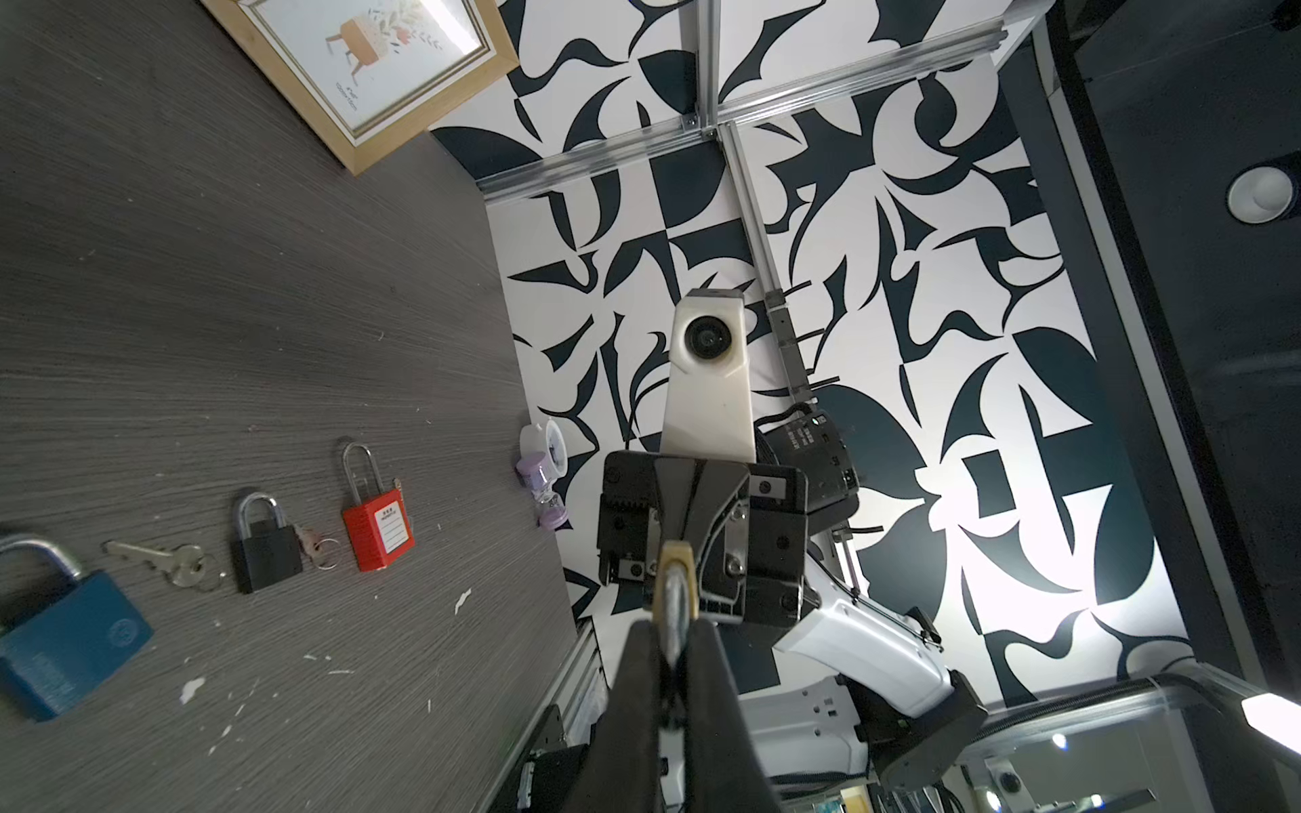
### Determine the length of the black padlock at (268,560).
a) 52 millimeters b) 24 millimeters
a

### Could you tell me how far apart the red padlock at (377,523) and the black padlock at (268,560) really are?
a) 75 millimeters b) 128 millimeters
a

